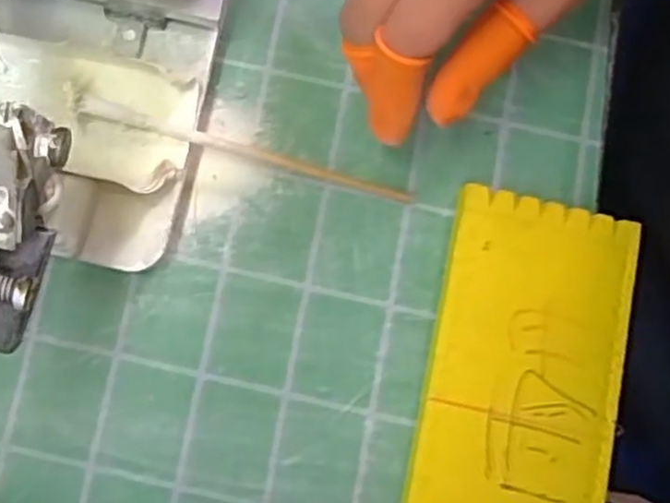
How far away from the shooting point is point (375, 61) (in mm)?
279

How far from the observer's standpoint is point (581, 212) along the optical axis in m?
0.35

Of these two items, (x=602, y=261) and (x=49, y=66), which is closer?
(x=49, y=66)

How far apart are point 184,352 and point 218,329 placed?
0.02 meters

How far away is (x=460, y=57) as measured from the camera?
28.0 cm

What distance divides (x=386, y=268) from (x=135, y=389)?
0.410 feet

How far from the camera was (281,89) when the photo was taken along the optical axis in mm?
344

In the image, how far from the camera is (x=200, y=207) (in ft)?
1.10

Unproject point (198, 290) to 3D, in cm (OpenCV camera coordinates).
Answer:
(-6.2, 1.7, 33.2)

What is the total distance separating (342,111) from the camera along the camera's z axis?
0.35 m

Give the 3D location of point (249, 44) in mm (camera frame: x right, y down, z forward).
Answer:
(-41, -99, 342)

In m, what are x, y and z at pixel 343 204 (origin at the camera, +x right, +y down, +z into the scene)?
(0.003, -0.023, 0.345)

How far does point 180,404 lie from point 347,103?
0.16m

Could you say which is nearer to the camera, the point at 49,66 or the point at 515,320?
the point at 49,66

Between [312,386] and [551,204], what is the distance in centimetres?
13.5

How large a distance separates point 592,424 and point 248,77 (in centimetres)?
21.5

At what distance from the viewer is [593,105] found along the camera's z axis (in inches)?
14.42

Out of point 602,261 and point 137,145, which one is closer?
point 137,145

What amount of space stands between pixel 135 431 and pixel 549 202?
211 mm

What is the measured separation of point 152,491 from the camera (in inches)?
12.80

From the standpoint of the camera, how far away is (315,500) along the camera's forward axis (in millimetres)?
335
